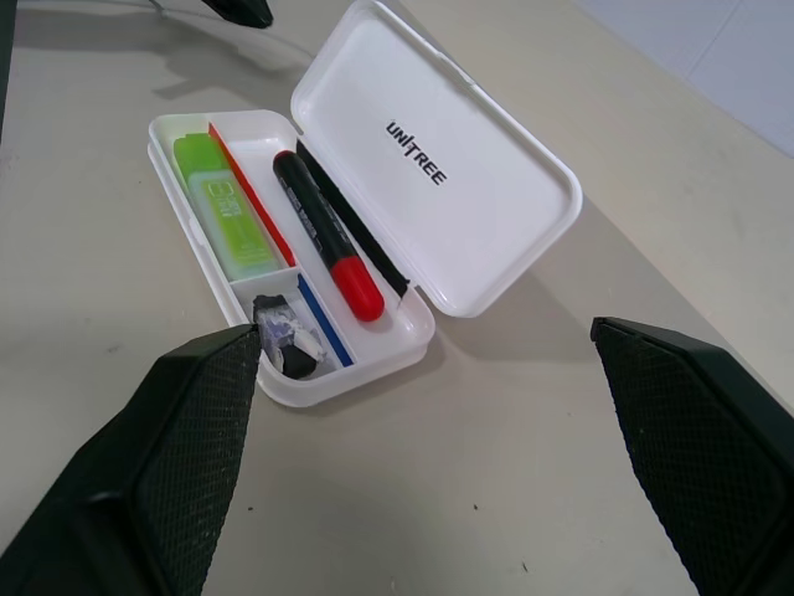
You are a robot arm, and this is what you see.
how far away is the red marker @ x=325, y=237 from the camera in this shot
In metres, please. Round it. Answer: Estimated at 0.28 metres.
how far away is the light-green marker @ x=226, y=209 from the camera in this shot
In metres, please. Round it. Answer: Estimated at 0.27 metres.
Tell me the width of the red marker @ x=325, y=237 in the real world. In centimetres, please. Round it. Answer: The red marker @ x=325, y=237: about 2 centimetres.
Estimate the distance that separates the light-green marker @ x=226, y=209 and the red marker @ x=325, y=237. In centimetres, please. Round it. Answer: Approximately 6 centimetres.
